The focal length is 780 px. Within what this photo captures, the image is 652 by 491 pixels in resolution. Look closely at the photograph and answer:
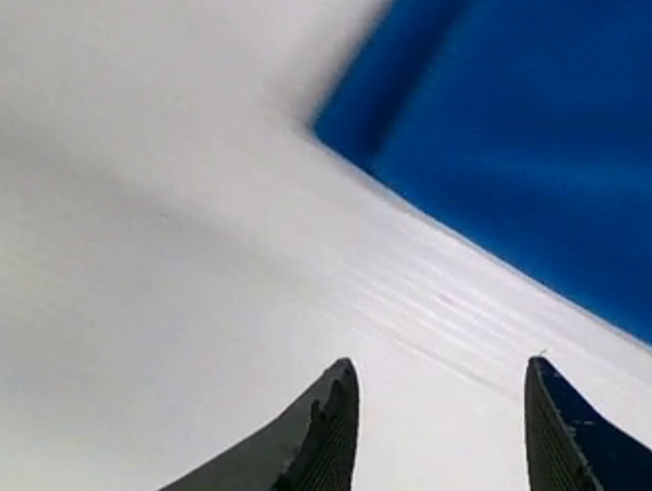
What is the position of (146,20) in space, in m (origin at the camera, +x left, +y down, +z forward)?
(0.050, -0.064, 0.233)

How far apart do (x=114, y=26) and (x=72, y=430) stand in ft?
0.442

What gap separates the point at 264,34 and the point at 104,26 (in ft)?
0.146

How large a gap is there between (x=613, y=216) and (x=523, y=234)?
30mm

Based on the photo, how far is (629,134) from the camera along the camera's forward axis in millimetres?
230

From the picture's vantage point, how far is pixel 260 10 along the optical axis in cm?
23.0

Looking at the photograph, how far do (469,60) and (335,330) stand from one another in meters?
0.099

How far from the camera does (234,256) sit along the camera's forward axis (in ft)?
0.838

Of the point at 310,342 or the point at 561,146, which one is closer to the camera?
the point at 561,146

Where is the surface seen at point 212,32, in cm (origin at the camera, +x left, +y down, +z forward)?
(3.2, -6.1, 23.3)

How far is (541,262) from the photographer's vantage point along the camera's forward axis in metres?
0.245

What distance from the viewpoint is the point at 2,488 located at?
0.284 meters

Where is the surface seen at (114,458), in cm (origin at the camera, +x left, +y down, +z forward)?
(7.3, 7.4, 28.0)

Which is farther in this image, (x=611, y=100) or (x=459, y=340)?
(x=459, y=340)

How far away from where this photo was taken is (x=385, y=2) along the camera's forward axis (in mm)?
228

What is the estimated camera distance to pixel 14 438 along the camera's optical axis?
278 millimetres

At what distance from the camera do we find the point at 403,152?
238 mm

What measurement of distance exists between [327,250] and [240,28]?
0.236ft

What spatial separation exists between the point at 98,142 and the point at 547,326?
15.6 cm

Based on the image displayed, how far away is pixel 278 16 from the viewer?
0.230m
